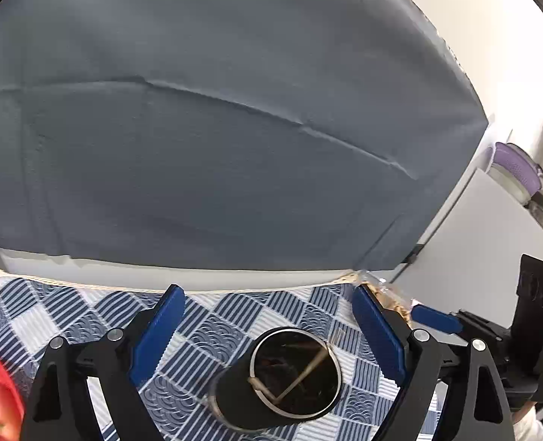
- Depth of the surface at <349, 381> from the viewer?
- roughly 14 in
- What's the depth to the cup at pixel <229, 397>?
- roughly 8 in
- How far does the surface at <417, 289> lie from the point of view of this shot?
- roughly 28 in
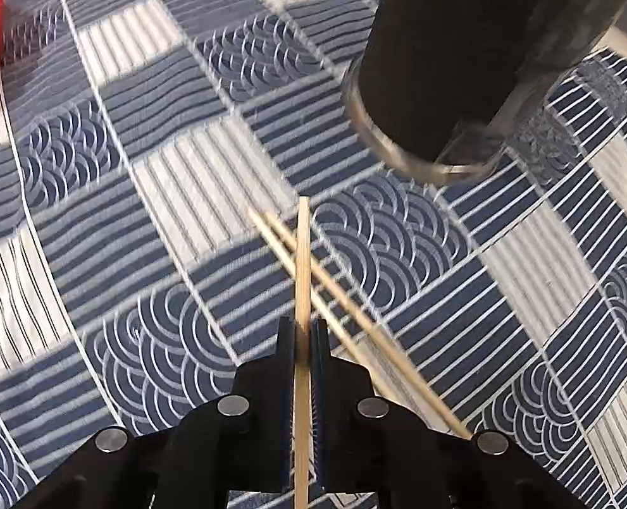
- Depth of the surface at <213, 265> from the viewer?
- roughly 8 in
- What's the depth to the black utensil cup at pixel <484, 13>?
- roughly 4 in
- How far does the surface at <416, 361> lie from the point of view of this shot?
- roughly 8 in
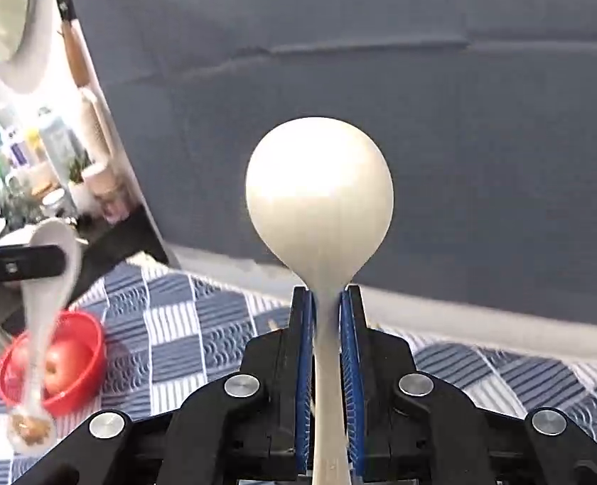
- Depth of the cream wooden spoon at pixel <319, 182> from the viewer?
- roughly 5 in
- What's the depth to the surface at <82, 290>?
- roughly 27 in
- How far does the surface at <406, 372> lie from the point of view of this shot?
- roughly 4 in
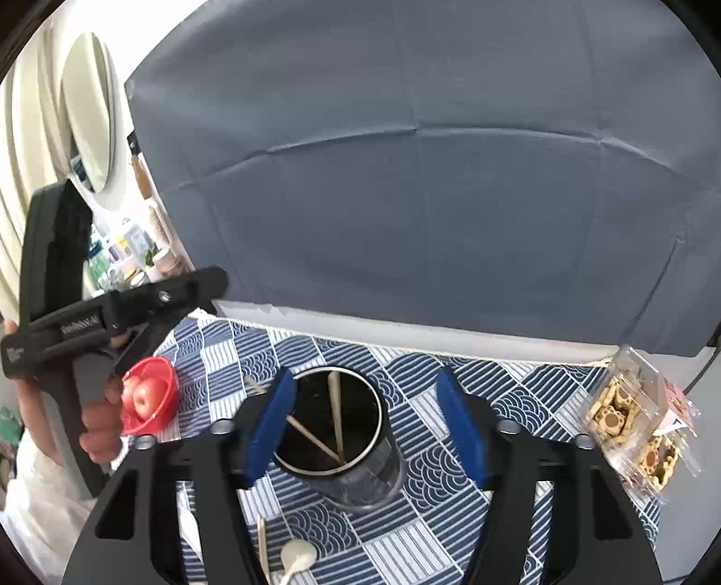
- Depth of the patterned cloth at pixel <453, 522> from the viewer?
- roughly 9 in
- What's the depth to the black cup at pixel <362, 471>?
- roughly 7 in
- How far does the surface at <155, 487> lie from the point of view of this shot?
- roughly 2 in
